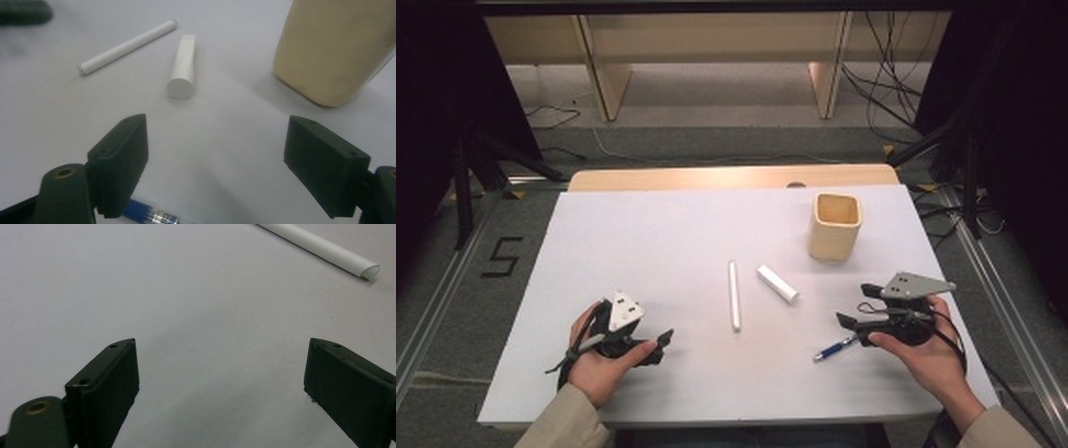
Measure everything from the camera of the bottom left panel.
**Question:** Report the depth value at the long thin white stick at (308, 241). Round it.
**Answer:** 0.19 m

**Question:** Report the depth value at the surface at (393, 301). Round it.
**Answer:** 0.16 m

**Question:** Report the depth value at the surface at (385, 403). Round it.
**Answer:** 0.06 m

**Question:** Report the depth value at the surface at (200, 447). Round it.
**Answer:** 0.12 m

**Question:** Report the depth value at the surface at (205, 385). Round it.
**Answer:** 0.14 m

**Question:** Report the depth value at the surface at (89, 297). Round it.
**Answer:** 0.19 m

